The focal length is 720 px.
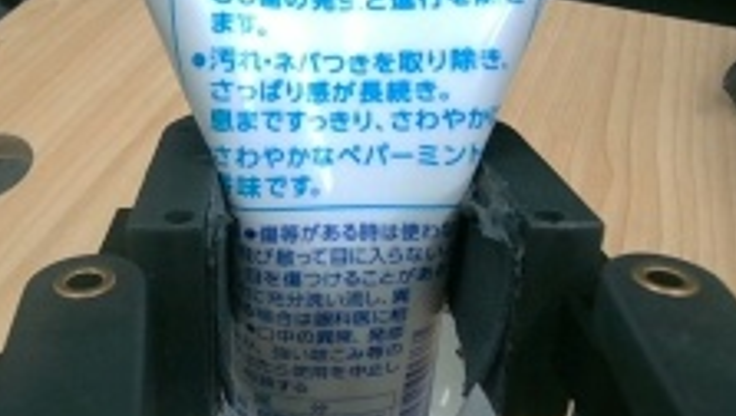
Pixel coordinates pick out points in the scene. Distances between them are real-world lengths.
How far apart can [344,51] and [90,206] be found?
0.860 ft

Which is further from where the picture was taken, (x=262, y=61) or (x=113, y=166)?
(x=113, y=166)

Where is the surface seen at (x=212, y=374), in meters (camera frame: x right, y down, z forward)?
(-0.018, 0.019, 0.083)

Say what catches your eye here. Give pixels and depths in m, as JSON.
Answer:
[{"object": "toothpaste tube", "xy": [334, 113], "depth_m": 0.085}]

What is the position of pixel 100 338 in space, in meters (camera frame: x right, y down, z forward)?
(-0.024, 0.012, 0.063)

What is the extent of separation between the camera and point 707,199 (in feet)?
1.074

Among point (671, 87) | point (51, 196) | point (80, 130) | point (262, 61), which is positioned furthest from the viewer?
point (671, 87)

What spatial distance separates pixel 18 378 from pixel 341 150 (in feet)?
0.146

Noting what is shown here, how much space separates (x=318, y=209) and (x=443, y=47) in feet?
0.080

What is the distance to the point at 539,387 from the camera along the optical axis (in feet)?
0.289

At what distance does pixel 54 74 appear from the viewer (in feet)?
1.253

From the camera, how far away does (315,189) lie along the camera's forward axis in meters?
0.088

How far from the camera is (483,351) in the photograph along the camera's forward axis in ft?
0.297

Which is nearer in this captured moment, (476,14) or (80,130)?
(476,14)

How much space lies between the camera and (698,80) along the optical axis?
389 millimetres

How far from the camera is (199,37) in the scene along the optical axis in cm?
8.1

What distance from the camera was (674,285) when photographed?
7.9cm

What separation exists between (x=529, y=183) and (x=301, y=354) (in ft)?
0.122
